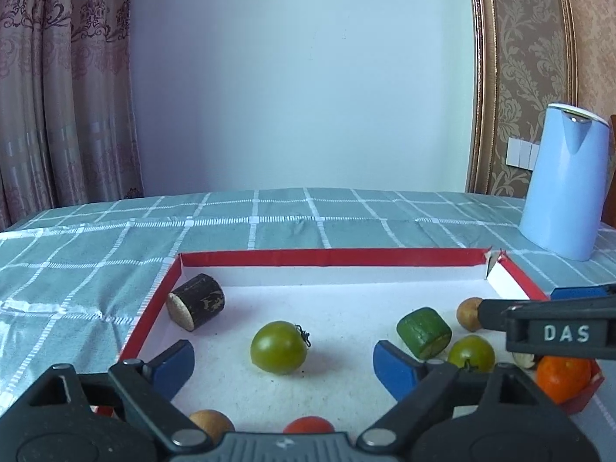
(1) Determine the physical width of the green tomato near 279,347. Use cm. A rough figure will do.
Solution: around 4 cm
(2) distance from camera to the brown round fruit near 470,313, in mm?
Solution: around 225 mm
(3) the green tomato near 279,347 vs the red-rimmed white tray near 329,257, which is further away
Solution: the red-rimmed white tray
